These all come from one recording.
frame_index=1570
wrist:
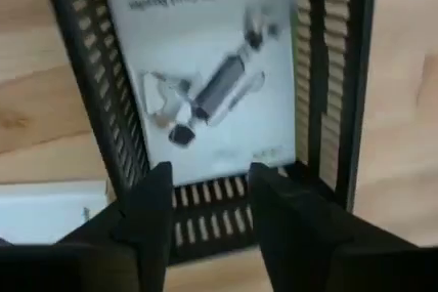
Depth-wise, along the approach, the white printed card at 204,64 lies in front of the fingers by 0.112 metres.
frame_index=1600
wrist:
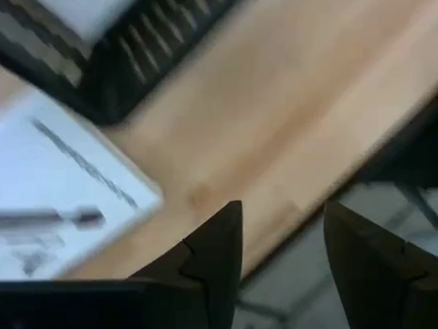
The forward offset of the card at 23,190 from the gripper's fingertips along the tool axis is 0.070 metres.
